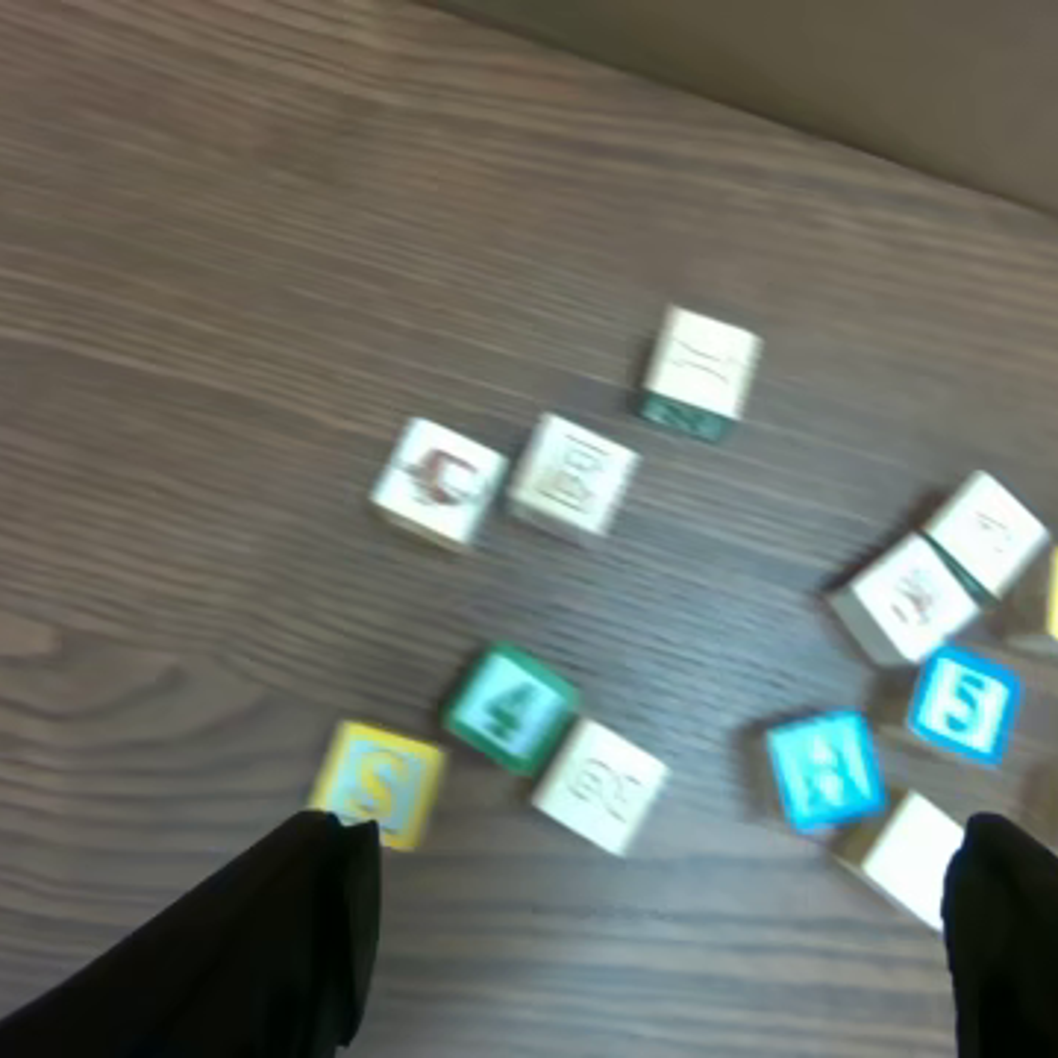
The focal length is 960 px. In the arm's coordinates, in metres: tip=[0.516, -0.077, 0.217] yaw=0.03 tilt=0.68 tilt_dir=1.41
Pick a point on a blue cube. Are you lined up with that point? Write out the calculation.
Blue cube: pixel (824, 762)
Spot straight below the gripper: (528, 778)
Gap right in the image ≈ 0.090 m
Gap up in the image ≈ 0.005 m
Image right, in the arm's axes = (cos(yaw), sin(yaw)) = (cos(0.03), sin(0.03)) = (1.000, 0.030)
Image up, in the arm's axes = (-sin(yaw), cos(yaw)) = (-0.030, 1.000)
Move = gap right × image right + gap up × image up = 0.090 × (1.000, 0.030) + 0.005 × (-0.030, 1.000) = (0.090, 0.008) m
Goal = tip + move = (0.516, -0.077) + (0.090, 0.008) = (0.606, -0.069) m
Distance to move = √(0.090² + 0.008²) = 0.090 m
Lined up (within 0.02 m)? 0.090 ≥ 0.02, so no
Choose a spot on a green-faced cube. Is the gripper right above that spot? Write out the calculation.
Green-faced cube: pixel (512, 709)
Spot straight below the gripper: (528, 778)
Gap right in the image ≈ -0.005 m
Gap up in the image ≈ 0.020 m
Image right, in the arm's axes = (cos(yaw), sin(yaw)) = (cos(0.03), sin(0.03)) = (1.000, 0.030)
Image up, in the arm's axes = (-sin(yaw), cos(yaw)) = (-0.030, 1.000)
Move = gap right × image right + gap up × image up = -0.005 × (1.000, 0.030) + 0.020 × (-0.030, 1.000) = (-0.006, 0.020) m
Goal = tip + move = (0.516, -0.077) + (-0.006, 0.020) = (0.510, -0.057) m
Distance to move = √((-0.006)² + 0.020²) = 0.021 m
Lined up (within 0.02 m)? 0.021 ≥ 0.02, so no
